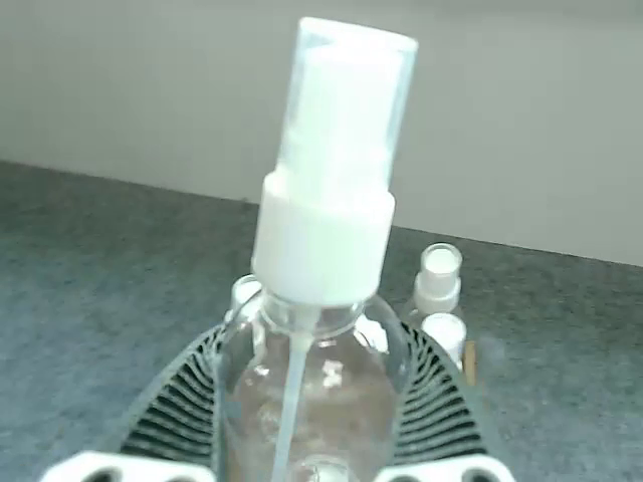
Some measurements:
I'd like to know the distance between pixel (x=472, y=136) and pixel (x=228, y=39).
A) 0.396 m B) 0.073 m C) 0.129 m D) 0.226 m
D

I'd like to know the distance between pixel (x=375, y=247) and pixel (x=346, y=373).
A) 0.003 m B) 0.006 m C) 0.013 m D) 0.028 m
D

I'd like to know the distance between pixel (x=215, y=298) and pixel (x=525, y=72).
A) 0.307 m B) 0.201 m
A

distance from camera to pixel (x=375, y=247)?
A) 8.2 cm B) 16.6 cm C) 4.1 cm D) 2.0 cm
A

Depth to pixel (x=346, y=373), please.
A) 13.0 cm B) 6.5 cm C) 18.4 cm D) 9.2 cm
D

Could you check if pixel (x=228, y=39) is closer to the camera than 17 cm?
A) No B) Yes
A

